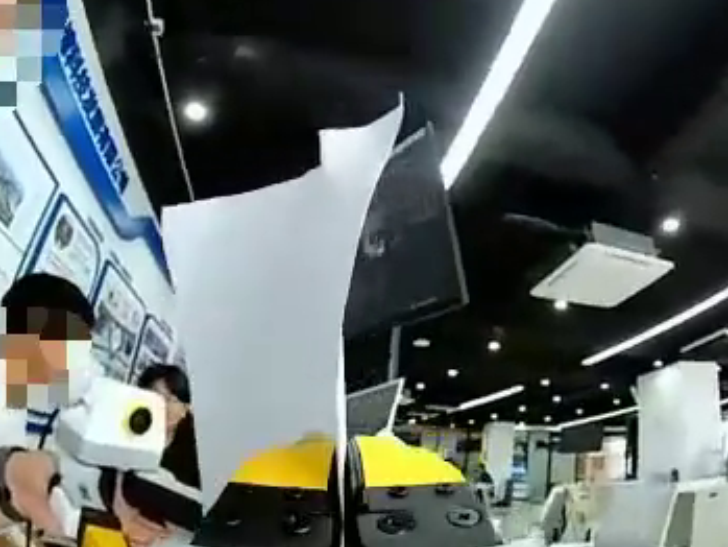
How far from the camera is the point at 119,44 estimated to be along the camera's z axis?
1.921 meters

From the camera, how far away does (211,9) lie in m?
1.893

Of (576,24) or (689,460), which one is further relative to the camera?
(689,460)

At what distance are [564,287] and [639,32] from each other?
2121mm

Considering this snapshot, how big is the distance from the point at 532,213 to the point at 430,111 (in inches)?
47.64

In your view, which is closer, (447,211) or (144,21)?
(447,211)

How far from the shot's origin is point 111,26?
70.84 inches

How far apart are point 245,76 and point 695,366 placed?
7223 mm

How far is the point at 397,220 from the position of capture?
85.1cm

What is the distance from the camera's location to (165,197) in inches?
127.17

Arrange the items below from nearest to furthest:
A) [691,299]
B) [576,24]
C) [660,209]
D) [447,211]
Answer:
[447,211] < [576,24] < [660,209] < [691,299]

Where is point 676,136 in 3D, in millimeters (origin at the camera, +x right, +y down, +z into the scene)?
(2014, -823, 2178)

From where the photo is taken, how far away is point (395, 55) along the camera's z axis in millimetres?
2129

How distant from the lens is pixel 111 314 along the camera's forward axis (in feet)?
8.586

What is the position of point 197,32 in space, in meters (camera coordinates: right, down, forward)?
(-0.915, -1.319, 2.025)

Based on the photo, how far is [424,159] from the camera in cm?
80.4

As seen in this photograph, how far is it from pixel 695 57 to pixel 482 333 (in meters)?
3.832

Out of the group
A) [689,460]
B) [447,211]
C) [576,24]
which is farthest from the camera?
[689,460]

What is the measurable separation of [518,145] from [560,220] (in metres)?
0.881

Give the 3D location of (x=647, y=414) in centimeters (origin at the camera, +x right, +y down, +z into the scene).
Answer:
(451.0, 231.4, 567.1)

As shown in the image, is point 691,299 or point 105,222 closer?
point 105,222

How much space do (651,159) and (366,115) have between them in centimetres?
193.5

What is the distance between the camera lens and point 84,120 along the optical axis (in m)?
1.837
